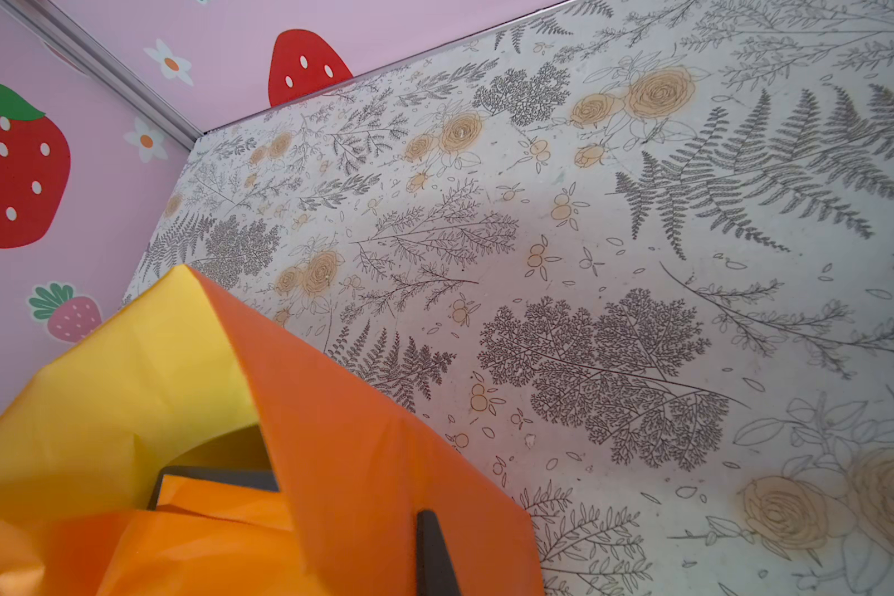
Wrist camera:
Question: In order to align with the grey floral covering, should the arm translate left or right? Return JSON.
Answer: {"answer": "right"}

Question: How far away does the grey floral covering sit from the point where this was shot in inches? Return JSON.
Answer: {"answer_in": 9.4}

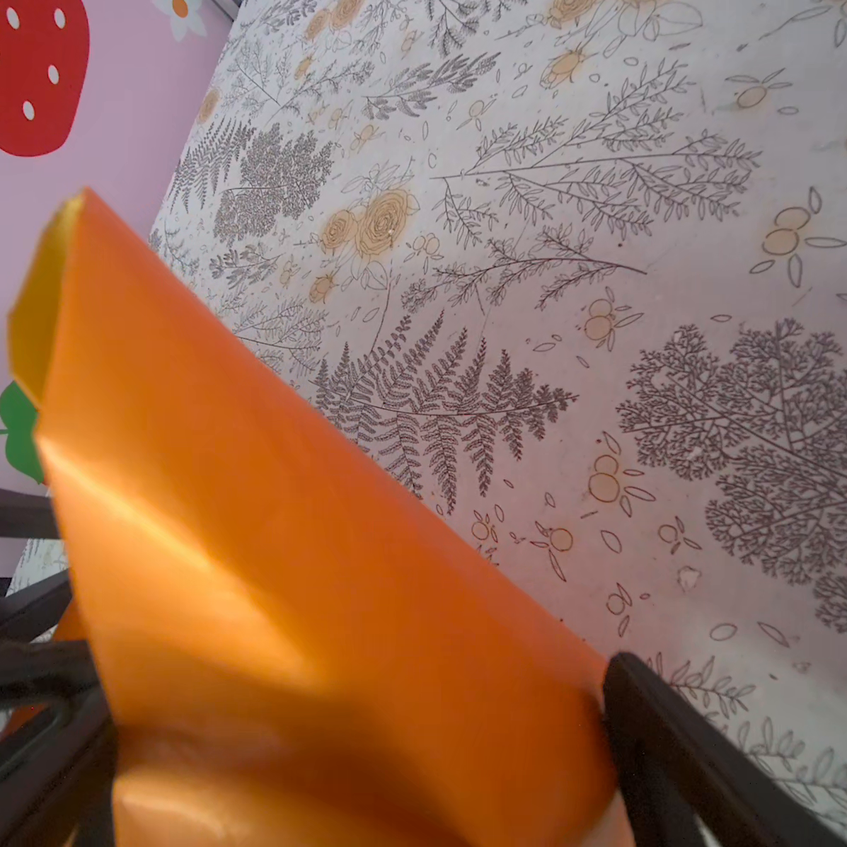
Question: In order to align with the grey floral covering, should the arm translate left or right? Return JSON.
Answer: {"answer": "right"}

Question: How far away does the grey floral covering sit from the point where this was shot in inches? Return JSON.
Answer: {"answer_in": 7.3}

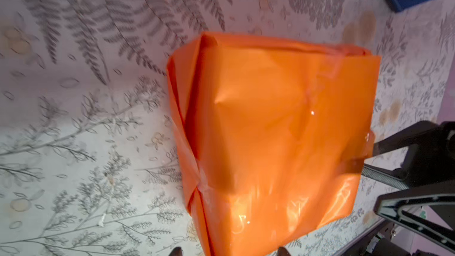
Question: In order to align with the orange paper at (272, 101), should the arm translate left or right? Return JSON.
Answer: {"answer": "right"}

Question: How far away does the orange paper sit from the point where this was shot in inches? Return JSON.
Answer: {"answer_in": 4.4}

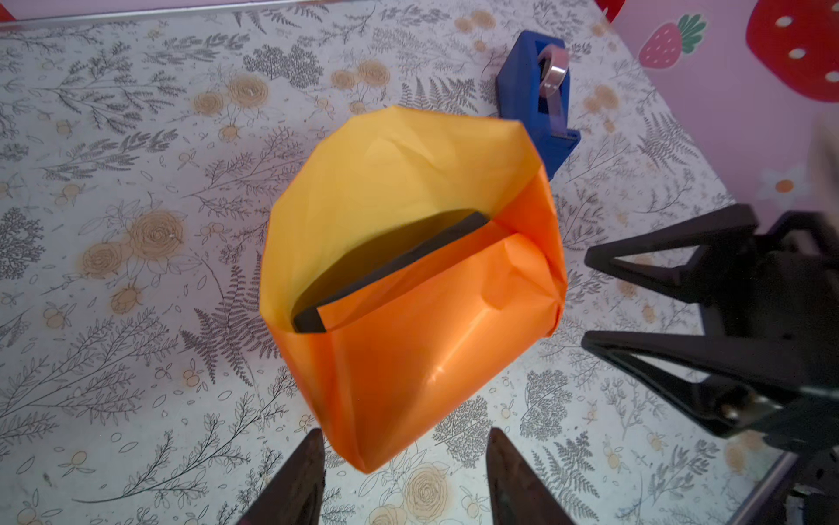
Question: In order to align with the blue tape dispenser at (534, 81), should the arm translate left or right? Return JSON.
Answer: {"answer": "right"}

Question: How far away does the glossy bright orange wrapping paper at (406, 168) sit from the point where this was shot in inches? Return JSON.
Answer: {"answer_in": 5.7}

